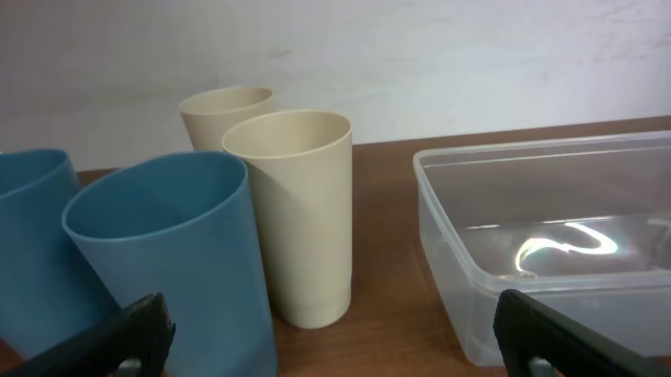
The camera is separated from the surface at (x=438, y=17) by 55.5 centimetres.
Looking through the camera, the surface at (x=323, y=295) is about 27.7 centimetres away.
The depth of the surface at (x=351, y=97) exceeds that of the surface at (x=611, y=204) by 23.1 centimetres.
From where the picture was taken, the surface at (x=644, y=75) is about 62.0 centimetres away.
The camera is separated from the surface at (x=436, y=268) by 31.3 centimetres.
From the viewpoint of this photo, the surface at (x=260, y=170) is 21.4 centimetres away.
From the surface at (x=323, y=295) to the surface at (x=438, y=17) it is 49.5 centimetres.
